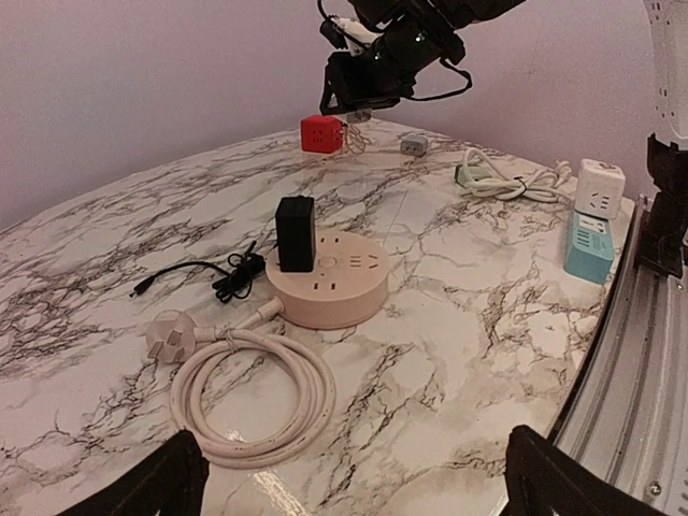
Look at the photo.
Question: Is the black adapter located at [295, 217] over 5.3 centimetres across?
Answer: no

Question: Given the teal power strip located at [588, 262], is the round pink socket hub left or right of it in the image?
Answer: left

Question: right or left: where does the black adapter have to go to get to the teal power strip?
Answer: right

